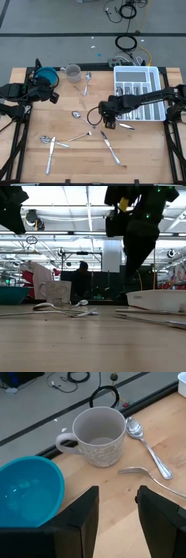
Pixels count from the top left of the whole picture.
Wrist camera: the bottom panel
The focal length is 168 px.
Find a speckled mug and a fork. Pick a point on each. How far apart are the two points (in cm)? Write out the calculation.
Speckled mug: at (100, 435), depth ≈ 39.6 cm
Fork: at (184, 495), depth ≈ 32.5 cm
Offset across the image ≈ 20.9 cm
Depth offset = 39.6 − 32.5 = 7.1 cm
Straight-line distance = √(offset across the image² + depth offset²) = √(20.9² + 7.1²) = 22.1 cm
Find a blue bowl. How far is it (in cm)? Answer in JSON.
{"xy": [21, 491], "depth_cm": 34.1}
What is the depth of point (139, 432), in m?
0.404
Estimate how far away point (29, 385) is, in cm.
206.1
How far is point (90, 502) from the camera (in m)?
0.080
